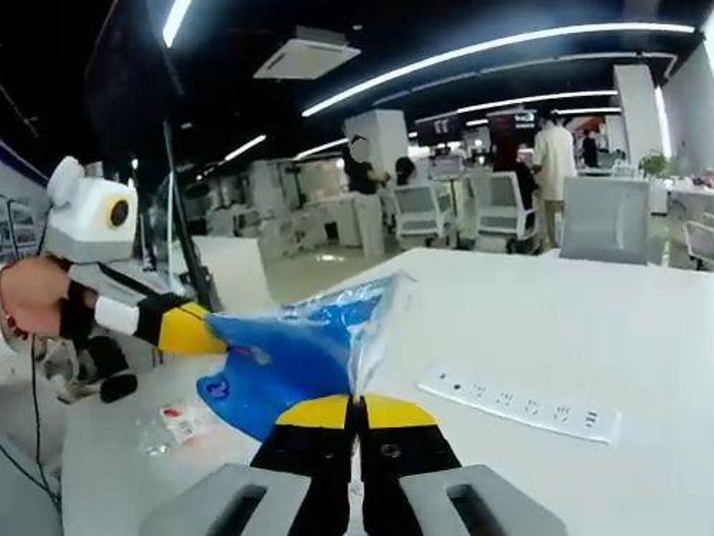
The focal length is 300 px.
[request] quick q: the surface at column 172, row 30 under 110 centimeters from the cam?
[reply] No
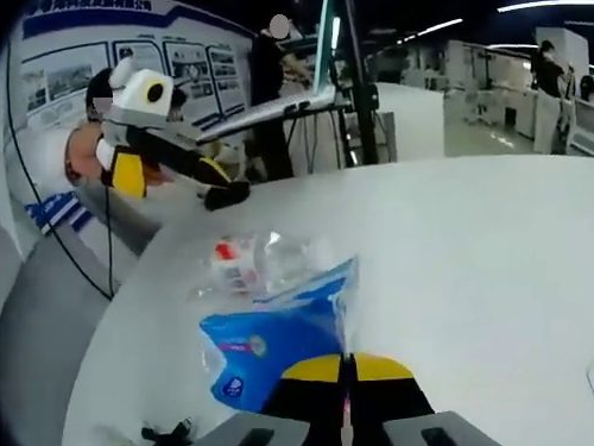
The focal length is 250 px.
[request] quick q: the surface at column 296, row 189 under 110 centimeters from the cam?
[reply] Yes
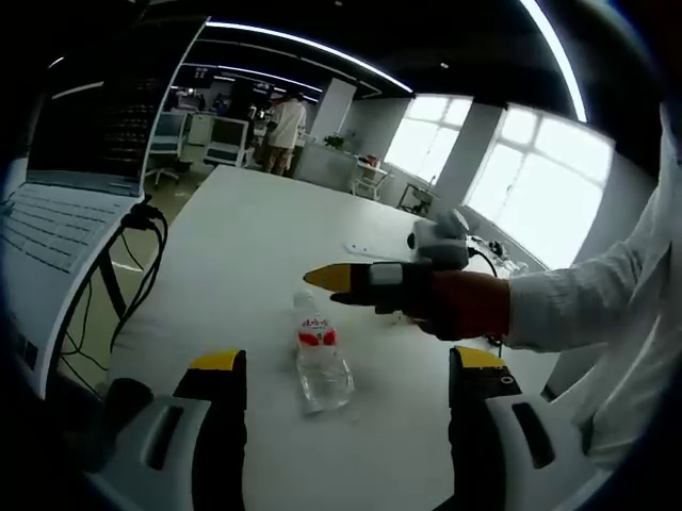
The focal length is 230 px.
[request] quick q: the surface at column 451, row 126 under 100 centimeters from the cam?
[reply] No
